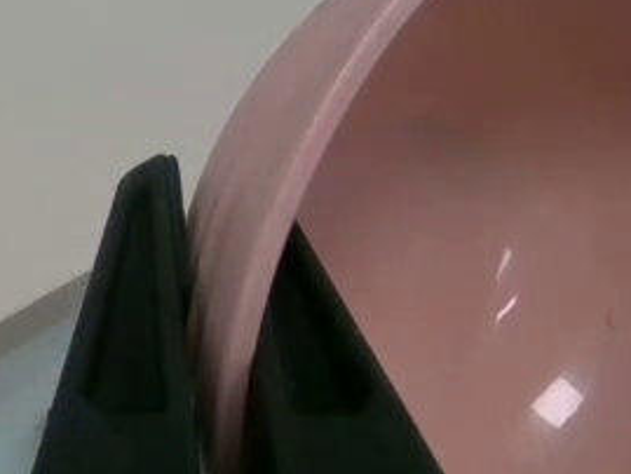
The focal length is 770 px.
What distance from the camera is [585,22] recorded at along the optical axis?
148 mm

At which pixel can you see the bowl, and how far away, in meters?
(568, 224), 0.174 meters

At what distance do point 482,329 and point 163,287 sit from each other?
0.326ft

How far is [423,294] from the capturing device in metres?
0.164

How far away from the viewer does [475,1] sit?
0.136 metres

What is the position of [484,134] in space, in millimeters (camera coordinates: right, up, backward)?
(31, 20, -161)

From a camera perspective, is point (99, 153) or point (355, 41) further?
point (99, 153)

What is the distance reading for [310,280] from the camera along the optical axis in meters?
0.090

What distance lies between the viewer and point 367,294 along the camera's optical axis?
15.6 centimetres

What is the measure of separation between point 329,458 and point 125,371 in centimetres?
2.3

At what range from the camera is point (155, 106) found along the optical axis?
349 millimetres

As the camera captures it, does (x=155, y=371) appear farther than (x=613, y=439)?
No

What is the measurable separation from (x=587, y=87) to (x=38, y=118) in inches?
9.42

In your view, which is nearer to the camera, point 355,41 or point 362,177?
point 355,41

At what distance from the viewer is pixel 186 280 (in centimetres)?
9.3

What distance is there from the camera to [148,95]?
35.7cm

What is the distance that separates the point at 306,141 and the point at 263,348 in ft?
0.073

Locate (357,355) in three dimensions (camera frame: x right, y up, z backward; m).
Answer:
(0.004, -0.012, -0.082)
